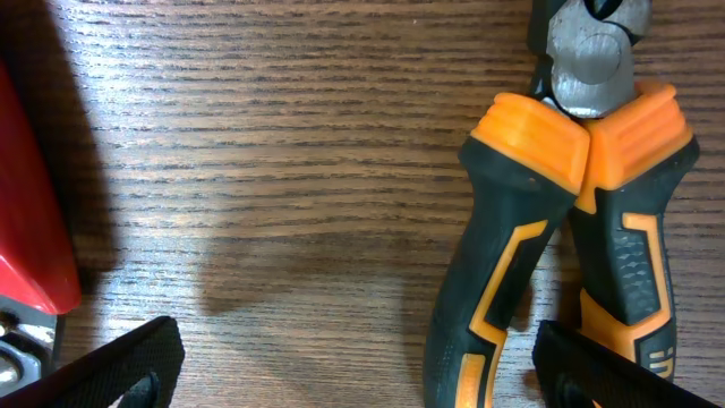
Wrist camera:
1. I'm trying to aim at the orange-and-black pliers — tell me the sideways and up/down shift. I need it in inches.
right 1.6 inches, then up 2.0 inches
